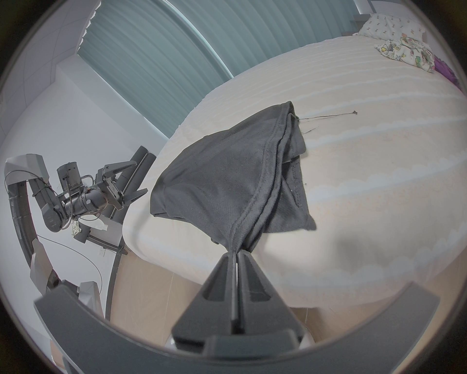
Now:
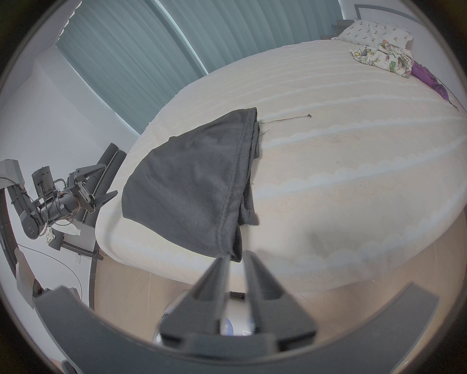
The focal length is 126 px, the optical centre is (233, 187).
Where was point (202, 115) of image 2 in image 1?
[235, 115]
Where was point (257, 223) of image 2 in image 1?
[315, 228]
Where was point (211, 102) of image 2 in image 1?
[243, 102]
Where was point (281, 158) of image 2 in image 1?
[334, 156]
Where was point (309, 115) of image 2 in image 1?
[355, 112]
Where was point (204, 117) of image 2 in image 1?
[238, 117]
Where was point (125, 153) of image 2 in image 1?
[154, 156]
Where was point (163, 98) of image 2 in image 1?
[190, 103]
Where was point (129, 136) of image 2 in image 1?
[158, 140]
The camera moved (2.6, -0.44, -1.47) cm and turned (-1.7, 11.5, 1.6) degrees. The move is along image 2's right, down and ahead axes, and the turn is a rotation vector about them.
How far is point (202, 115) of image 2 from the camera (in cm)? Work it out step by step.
In image 1: (235, 115)
Lens distortion: too large to triangulate
Depth by eye ≈ 33.0 cm
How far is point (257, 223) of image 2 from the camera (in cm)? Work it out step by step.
In image 1: (315, 228)
Lens distortion: too large to triangulate
Depth by eye ≈ 11.9 cm
